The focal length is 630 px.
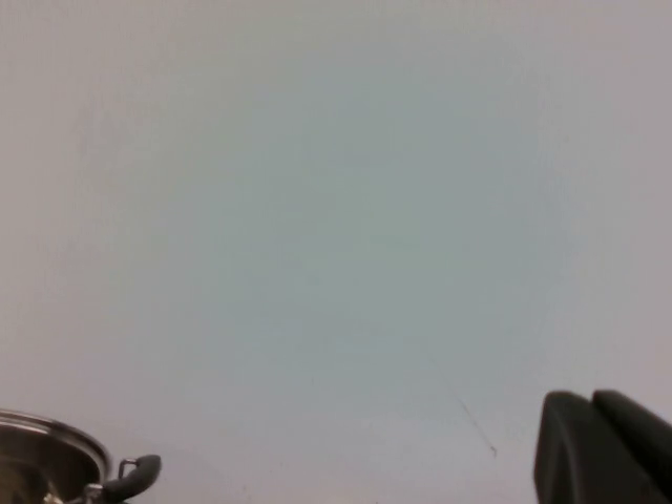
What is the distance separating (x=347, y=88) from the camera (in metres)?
0.620

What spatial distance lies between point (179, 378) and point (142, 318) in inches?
2.92

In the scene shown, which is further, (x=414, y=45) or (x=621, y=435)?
(x=414, y=45)

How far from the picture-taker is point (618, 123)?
602mm

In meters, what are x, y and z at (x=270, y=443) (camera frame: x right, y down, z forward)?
(-0.068, 0.189, 0.679)

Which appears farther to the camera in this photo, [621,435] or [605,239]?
[605,239]

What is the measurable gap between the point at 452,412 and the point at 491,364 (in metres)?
0.065

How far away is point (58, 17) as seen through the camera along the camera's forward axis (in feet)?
2.047

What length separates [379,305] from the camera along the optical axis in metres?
0.654

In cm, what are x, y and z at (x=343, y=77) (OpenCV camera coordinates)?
(0.9, -18.2, 61.6)

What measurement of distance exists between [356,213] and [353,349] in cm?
14.1

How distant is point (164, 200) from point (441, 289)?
297mm

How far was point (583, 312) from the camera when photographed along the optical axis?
2.084ft

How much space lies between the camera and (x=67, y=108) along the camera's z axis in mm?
641

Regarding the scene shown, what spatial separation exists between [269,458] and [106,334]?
0.711ft

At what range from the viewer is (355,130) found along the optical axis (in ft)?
2.058

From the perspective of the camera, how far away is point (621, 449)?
0.303ft

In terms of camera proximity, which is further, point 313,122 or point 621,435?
point 313,122

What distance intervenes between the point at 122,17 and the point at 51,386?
0.390m

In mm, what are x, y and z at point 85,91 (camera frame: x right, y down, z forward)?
(-246, -172, 637)

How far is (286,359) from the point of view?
668 millimetres
